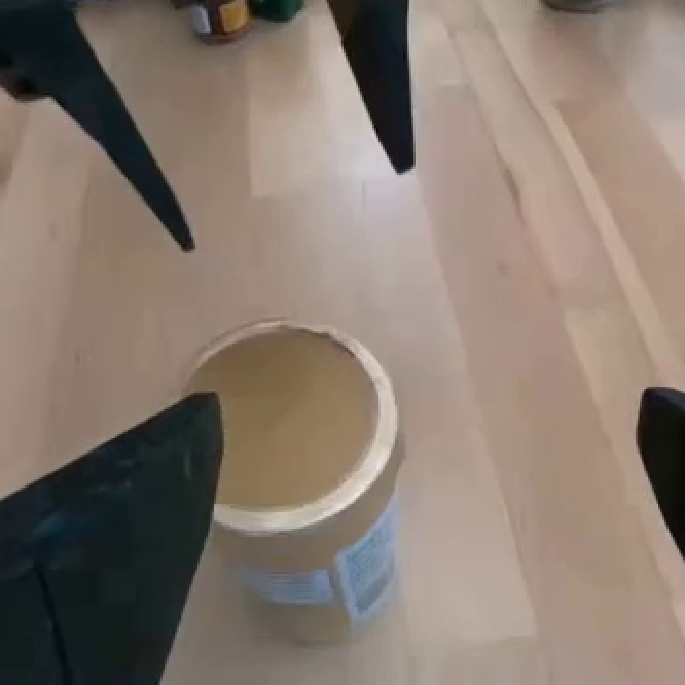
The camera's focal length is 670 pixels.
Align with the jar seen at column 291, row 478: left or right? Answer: left
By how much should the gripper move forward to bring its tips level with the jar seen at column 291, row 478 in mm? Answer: 35 mm
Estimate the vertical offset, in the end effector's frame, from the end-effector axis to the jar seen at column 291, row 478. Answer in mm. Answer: down by 33 mm
